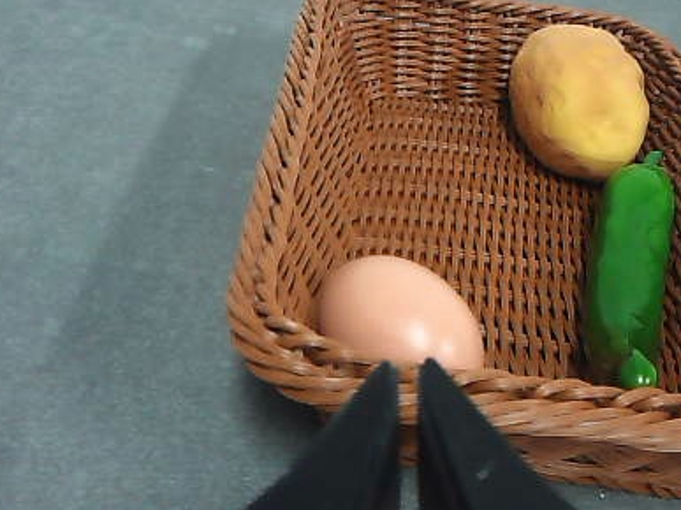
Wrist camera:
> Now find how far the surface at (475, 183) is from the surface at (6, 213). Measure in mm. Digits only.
201
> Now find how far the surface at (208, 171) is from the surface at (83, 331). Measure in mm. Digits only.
109
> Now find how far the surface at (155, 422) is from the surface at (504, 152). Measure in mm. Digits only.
224
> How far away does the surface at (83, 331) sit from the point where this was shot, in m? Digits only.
0.284
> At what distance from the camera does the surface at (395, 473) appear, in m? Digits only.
0.109
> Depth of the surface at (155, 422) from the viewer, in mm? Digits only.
257
